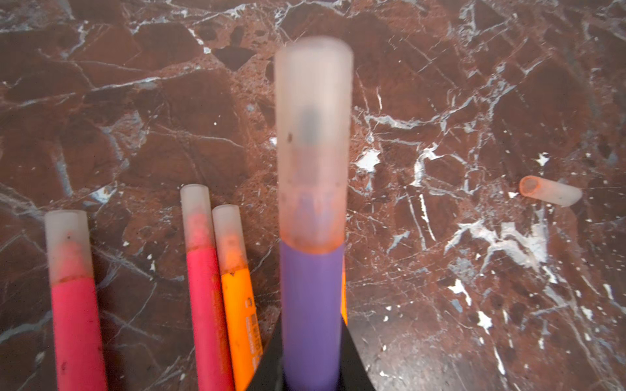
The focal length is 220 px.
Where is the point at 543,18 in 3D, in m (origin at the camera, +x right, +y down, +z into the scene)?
(0.259, -0.185, 0.246)

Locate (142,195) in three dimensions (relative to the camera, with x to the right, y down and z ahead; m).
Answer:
(-0.104, 0.000, 0.135)

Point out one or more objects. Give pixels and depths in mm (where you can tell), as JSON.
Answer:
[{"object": "worktop", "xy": [440, 305], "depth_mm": 141}, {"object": "purple pen", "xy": [310, 297]}, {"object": "cap", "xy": [313, 135]}]

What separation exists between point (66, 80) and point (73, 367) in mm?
165

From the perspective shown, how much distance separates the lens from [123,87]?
0.503ft

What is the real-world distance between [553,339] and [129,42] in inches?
14.06

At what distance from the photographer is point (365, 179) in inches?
6.27

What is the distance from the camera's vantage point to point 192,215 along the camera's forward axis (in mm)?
124

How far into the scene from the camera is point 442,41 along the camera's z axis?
21.2 centimetres

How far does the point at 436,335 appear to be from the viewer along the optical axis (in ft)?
0.446

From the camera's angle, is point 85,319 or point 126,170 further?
point 126,170

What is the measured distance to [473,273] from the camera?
151 millimetres

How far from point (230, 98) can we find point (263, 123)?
31mm

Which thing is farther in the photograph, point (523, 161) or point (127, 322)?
point (523, 161)

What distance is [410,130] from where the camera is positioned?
0.581ft

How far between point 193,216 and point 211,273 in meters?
0.031

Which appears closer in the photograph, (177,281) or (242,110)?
(177,281)

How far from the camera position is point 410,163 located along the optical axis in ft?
0.552
